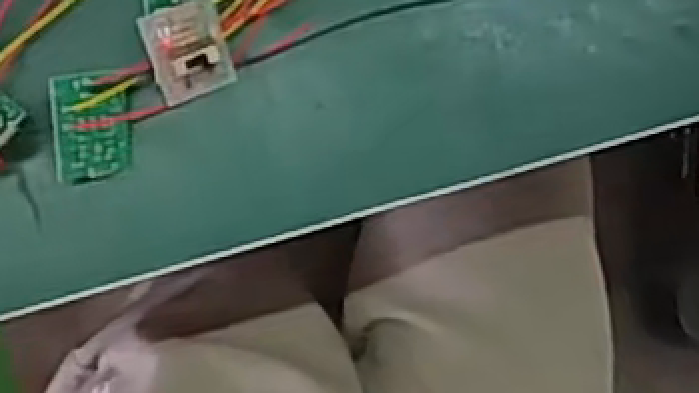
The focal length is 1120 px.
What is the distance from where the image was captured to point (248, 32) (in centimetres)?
40.5

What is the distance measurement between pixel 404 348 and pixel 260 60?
20.3 cm

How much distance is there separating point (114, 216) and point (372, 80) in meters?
0.103

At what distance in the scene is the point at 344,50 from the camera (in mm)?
407

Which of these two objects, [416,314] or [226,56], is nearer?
[226,56]

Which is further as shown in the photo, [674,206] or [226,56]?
[674,206]

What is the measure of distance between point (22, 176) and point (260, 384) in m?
0.180

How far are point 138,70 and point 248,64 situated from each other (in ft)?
0.130

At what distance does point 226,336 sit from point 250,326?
13 mm

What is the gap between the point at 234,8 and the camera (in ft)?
1.323

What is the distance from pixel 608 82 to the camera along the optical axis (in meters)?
0.417

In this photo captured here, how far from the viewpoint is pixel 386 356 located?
56.7 cm

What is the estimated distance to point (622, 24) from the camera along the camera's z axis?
1.359 feet

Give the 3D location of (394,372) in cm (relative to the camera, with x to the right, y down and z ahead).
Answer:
(2.2, 8.7, 55.3)

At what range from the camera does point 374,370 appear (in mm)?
573

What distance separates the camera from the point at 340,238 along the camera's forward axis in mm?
606

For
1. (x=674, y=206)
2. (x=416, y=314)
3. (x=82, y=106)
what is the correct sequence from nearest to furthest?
(x=82, y=106) → (x=416, y=314) → (x=674, y=206)

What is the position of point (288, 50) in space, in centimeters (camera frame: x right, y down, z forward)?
(-2.2, -5.3, 40.6)

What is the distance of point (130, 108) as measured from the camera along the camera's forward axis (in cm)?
40.1

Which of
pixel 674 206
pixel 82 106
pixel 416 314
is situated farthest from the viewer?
pixel 674 206

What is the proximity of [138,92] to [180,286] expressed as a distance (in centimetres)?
22.3

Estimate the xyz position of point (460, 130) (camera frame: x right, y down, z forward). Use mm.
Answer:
(41, -24, 411)

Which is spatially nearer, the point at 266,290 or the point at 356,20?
the point at 356,20
